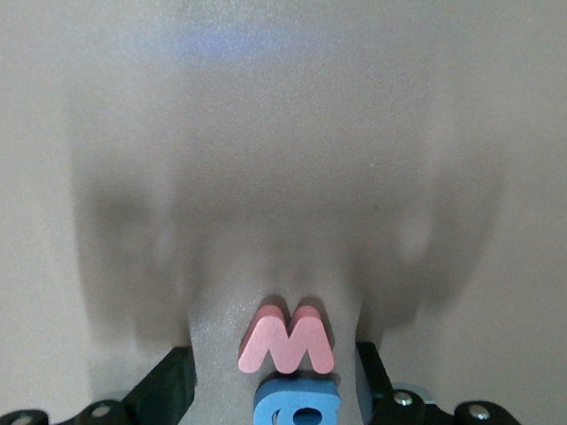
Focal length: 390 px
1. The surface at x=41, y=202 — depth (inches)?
5.2 in
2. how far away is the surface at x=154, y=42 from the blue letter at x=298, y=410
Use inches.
5.7 in
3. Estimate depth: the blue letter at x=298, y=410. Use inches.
6.1 in
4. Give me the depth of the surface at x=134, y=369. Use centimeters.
15.1 cm
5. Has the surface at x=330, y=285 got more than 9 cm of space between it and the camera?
yes
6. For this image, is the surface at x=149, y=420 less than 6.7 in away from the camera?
yes
